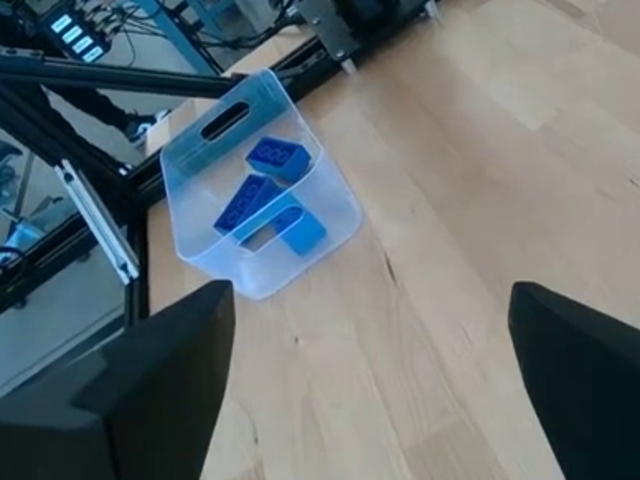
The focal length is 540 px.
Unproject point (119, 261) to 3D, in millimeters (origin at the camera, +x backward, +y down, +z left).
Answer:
(-579, 23, 216)

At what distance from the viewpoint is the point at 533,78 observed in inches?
16.83

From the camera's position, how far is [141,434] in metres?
0.066

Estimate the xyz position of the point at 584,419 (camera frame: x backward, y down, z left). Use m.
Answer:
(-0.082, 0.027, -0.040)

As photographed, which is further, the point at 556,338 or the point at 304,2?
the point at 304,2

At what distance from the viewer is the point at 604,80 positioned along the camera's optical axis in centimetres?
38.7

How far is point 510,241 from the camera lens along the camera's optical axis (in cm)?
35.4

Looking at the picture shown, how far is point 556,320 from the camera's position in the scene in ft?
0.290

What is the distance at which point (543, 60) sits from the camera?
432 mm

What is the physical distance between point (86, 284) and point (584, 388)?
2.093ft

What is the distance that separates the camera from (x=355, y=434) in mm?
337

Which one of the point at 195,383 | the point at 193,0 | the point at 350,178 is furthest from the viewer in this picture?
the point at 193,0

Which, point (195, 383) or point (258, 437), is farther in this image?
point (258, 437)

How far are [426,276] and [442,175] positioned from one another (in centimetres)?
9.1

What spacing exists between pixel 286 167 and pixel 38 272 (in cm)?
37.5

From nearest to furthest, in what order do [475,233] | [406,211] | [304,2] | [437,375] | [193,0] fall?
[437,375]
[475,233]
[406,211]
[304,2]
[193,0]

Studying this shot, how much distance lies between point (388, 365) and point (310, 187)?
0.445ft

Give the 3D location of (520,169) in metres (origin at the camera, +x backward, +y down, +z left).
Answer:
(-0.384, -0.052, -0.146)

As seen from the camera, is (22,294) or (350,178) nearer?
(350,178)

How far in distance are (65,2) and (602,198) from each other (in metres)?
1.794

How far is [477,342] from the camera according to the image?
0.328 m

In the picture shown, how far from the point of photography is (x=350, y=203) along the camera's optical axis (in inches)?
17.15

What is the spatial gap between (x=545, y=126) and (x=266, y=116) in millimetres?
276
